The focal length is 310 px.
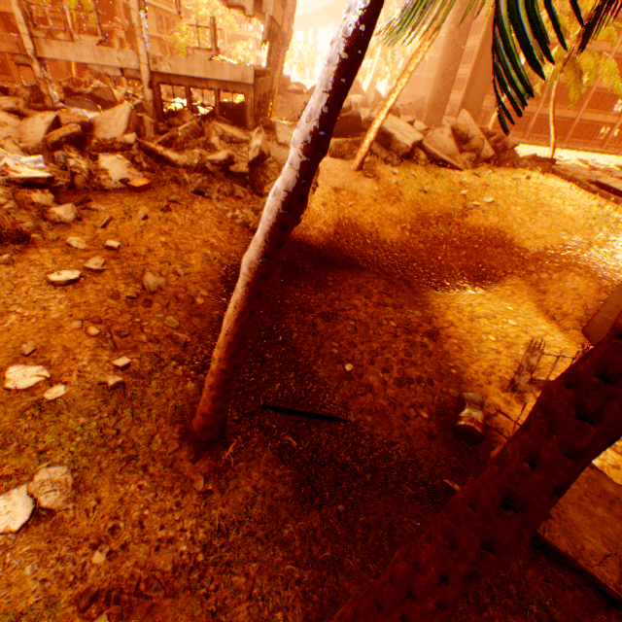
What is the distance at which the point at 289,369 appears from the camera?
7.20 m

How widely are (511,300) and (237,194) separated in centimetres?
1102

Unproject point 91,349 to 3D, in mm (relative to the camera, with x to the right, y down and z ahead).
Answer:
(-3738, 655, 5305)

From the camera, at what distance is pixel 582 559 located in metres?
4.34

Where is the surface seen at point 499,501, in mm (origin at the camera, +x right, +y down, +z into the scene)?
(1146, 1163, 1895)

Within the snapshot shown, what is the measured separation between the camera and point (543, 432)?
1872 millimetres

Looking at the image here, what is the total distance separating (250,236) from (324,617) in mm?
8872

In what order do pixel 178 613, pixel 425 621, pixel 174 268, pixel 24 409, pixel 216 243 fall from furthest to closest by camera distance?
pixel 216 243
pixel 174 268
pixel 24 409
pixel 178 613
pixel 425 621

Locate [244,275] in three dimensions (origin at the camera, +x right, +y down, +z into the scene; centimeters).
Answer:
(-78, -41, 363)

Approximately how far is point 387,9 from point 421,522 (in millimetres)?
77394

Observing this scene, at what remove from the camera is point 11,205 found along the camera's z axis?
7848mm

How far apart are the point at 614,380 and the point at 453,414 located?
19.9 ft

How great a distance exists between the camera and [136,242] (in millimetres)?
7637

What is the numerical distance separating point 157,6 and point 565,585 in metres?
61.2

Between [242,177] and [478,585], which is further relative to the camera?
[242,177]

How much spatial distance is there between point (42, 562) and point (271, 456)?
2829 mm

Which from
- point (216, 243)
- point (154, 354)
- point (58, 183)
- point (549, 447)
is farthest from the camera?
point (58, 183)

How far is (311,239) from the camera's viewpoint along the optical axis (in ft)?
38.2

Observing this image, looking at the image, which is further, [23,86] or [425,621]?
[23,86]

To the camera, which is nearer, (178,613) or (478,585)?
(178,613)

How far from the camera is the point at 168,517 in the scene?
3.74 metres

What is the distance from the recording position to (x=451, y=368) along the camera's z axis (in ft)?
28.3

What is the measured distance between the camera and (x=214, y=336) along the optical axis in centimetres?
681
